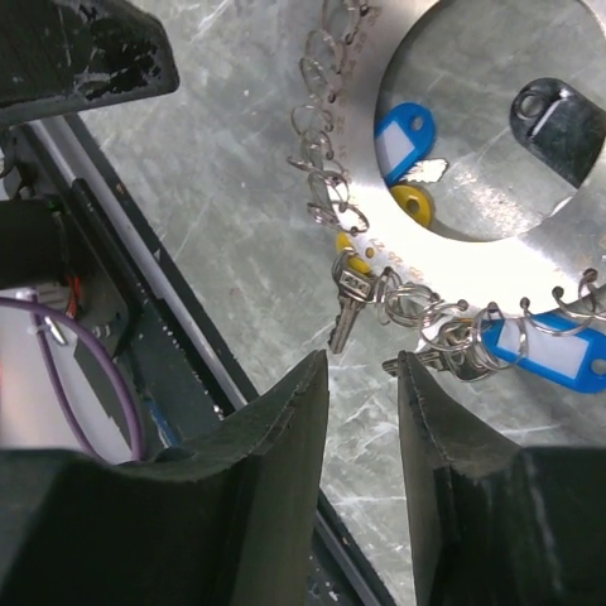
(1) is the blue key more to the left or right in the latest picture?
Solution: right
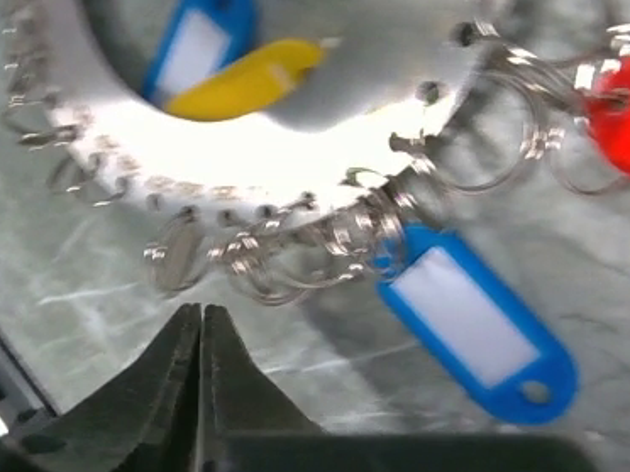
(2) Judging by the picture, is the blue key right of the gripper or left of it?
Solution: right
